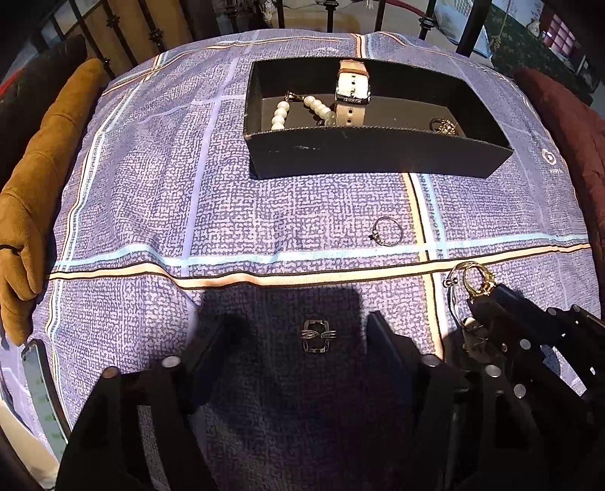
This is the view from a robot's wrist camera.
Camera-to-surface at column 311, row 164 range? 13.7 cm
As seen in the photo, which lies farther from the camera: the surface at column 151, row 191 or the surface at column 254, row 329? the surface at column 151, row 191
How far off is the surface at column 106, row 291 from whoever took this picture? 11.5 cm
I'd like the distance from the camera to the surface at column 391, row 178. 14.8 cm
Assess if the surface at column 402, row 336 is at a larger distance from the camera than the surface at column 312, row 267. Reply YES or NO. NO
